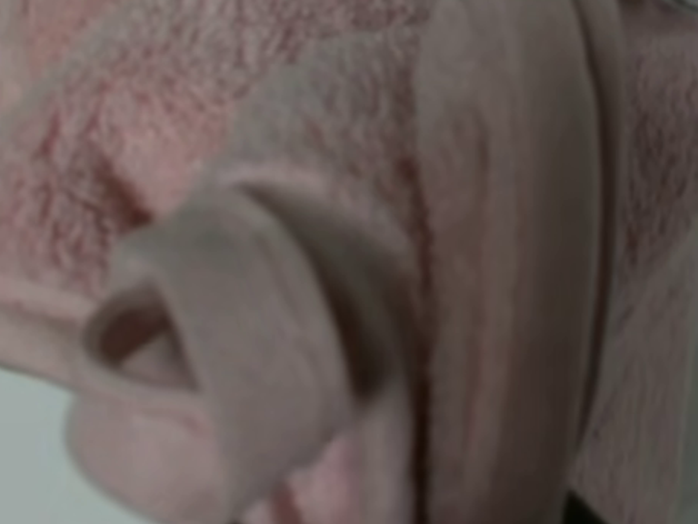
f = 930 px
1. how about point (71, 480), is it farther than 600 mm from the camera
Write 1 for yes and 0 for no.
0
2. What's the depth of point (45, 468) in this frame, in millimetres? Just the number.
288
3. I want to know how far point (66, 475) is from the camera. I need it in millimetres. Just the number.
290
4. is point (32, 437) closer than 200 mm to the camera
Write 1 for yes and 0 for no.
0
5. Estimate the true distance between point (45, 468) and point (71, 480). I need it in millimetres. Just the number.
9
6. What's the straight distance from point (32, 437) over to point (66, 475), in millimetres? Just the number.
16
